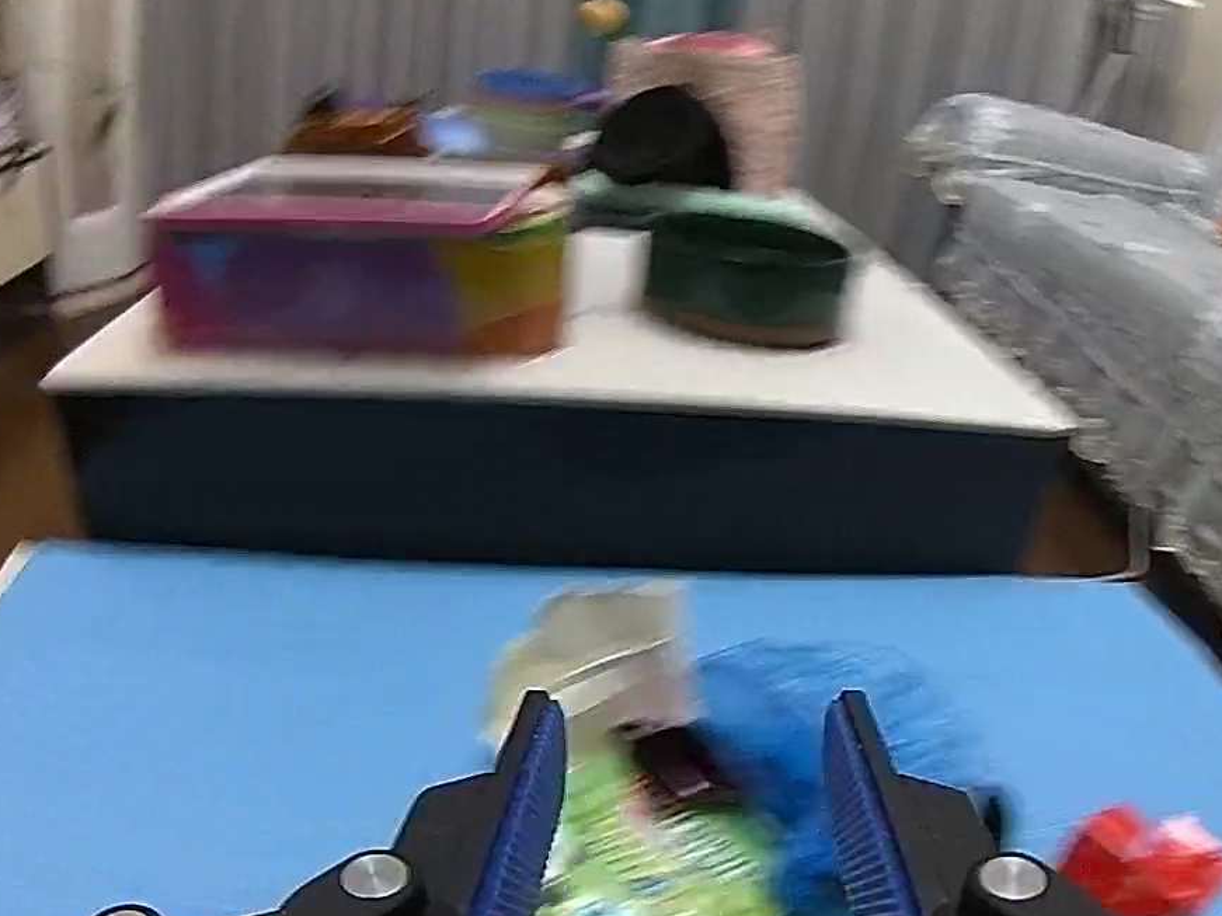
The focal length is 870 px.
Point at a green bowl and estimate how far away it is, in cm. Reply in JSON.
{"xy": [740, 277], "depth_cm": 49.5}
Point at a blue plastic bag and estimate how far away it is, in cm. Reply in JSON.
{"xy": [763, 695], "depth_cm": 29.1}
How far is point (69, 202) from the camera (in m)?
1.433
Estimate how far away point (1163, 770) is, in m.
0.369
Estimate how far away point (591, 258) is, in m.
0.654
